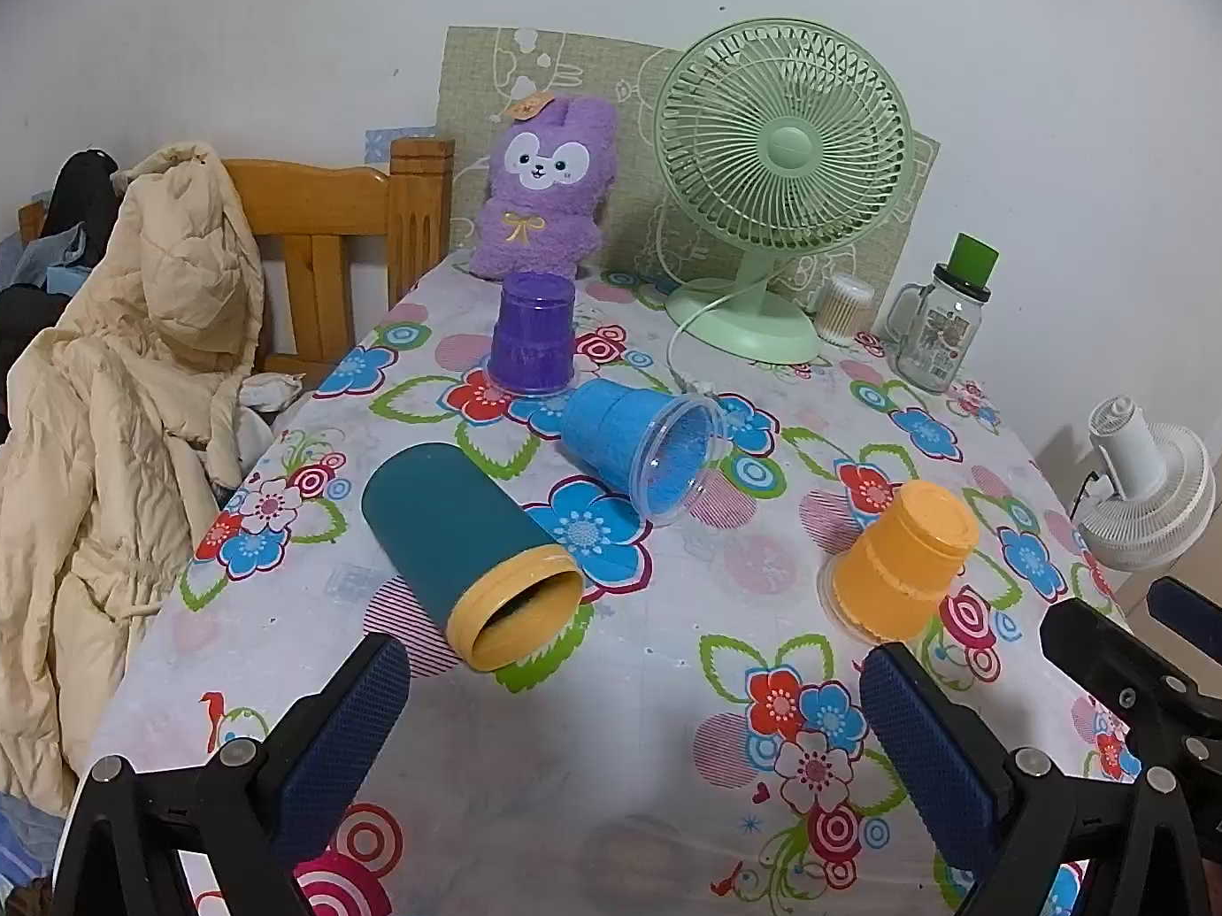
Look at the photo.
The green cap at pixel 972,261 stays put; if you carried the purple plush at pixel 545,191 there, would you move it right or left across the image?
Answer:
right
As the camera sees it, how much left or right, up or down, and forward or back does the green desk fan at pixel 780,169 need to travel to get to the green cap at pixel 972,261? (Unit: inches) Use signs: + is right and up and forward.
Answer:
[10.1, -0.2, 4.3]
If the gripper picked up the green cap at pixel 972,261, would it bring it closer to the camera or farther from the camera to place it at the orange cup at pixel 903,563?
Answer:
closer
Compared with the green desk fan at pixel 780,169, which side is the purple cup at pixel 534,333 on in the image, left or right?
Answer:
left
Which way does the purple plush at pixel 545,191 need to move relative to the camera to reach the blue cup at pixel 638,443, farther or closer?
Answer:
closer
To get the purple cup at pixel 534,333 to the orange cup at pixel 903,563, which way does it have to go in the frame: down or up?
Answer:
down
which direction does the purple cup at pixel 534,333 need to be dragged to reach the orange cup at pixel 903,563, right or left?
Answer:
right
